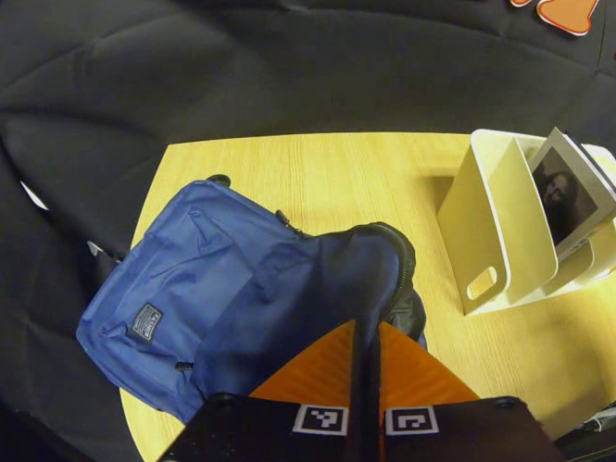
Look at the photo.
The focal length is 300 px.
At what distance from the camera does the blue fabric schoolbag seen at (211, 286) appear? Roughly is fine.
roughly 332 mm
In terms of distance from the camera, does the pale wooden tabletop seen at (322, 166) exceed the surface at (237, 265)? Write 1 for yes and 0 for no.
1
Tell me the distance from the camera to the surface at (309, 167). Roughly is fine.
roughly 572 mm
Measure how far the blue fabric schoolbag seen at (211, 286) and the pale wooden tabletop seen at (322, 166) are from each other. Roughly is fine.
roughly 356 mm
